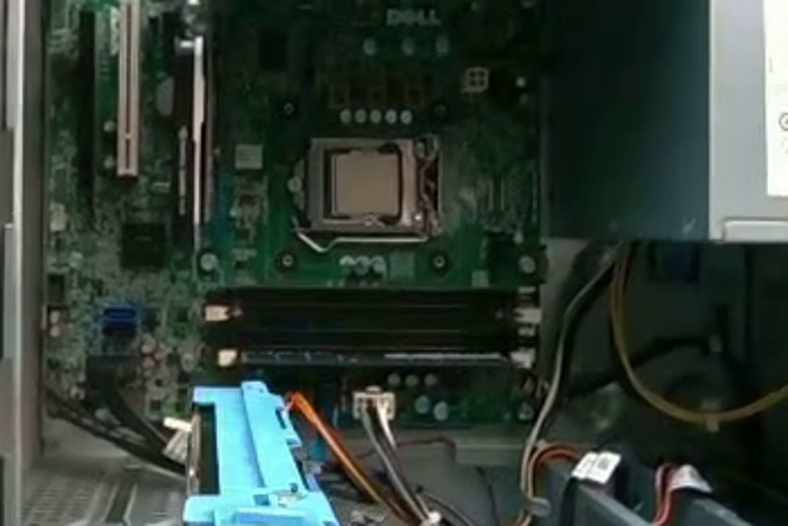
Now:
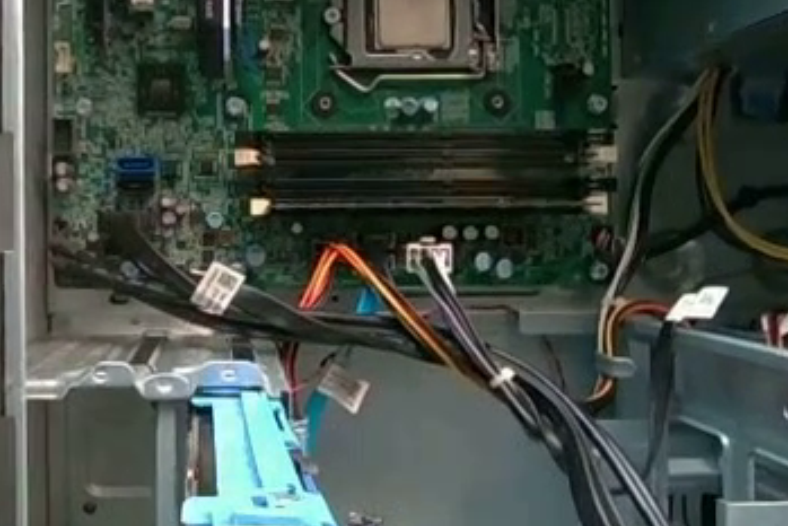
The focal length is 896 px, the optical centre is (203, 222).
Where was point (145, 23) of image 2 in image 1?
[130, 187]
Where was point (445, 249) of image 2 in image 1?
[388, 398]
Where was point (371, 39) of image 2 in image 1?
[328, 206]
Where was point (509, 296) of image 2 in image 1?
[447, 430]
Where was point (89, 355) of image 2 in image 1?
[76, 496]
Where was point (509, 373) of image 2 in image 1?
[436, 517]
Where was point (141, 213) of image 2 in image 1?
[123, 359]
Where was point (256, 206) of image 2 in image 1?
[224, 357]
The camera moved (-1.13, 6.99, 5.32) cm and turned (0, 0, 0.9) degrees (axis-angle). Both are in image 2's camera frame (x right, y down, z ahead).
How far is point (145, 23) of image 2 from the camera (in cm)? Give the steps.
Same point in image 1: (130, 187)
Lens distortion: small
Without the rotation = (130, 187) rotated by (0, 0, -0.9) degrees = (129, 188)
Parallax in y = 188 - 23 = 165 px
Pixels from centre = 188 - 222 = -34 px
Depth = (focal length * move down - pixels from centre * move ahead) / parallax = (896 * 6.99 - (-34) * 5.32) / 165 = (6263.04 - (-180.88)) / 165 = 6443.92 / 165 = 39.1 cm
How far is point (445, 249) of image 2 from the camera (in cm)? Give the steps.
Same point in image 1: (388, 398)
Lens distortion: small
Without the rotation = (388, 398) rotated by (0, 0, -0.9) degrees = (391, 395)
Parallax in y = 395 - 249 = 146 px
Pixels from centre = 395 - 222 = 173 px
Depth = (focal length * move down - pixels from centre * move ahead) / parallax = (896 * 6.99 - 173 * 5.32) / 146 = (6263.04 - 920.36) / 146 = 5342.68 / 146 = 36.6 cm
